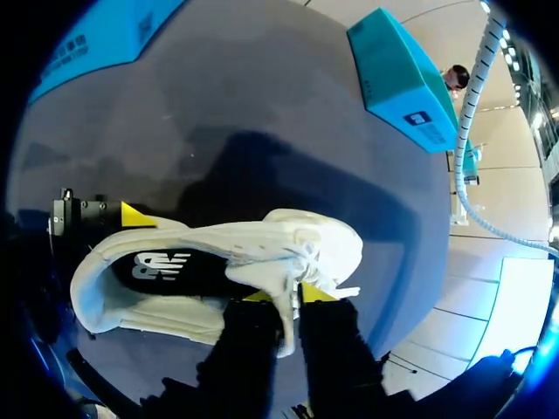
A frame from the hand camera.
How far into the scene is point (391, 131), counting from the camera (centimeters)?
34.5 cm
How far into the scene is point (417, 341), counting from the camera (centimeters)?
136.9 cm
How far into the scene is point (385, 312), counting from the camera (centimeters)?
35.4 cm
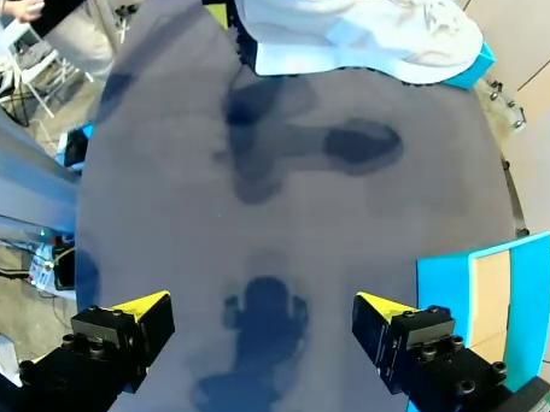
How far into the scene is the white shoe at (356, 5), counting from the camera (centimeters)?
14.5 cm
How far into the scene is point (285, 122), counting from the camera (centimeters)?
44.5 cm
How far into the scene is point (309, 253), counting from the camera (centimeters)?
39.7 cm
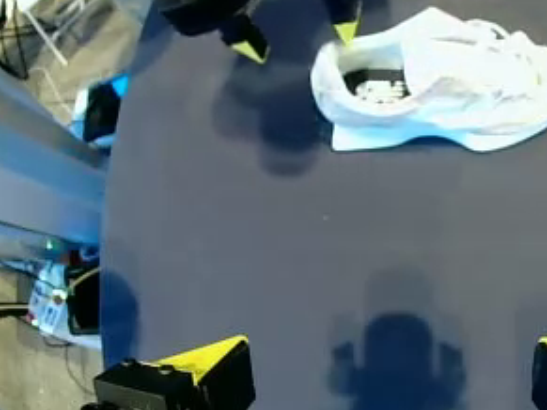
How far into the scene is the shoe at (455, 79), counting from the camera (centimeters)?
30.2 cm
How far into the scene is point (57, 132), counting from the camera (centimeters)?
77.3 cm
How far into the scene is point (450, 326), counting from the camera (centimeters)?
35.0 cm
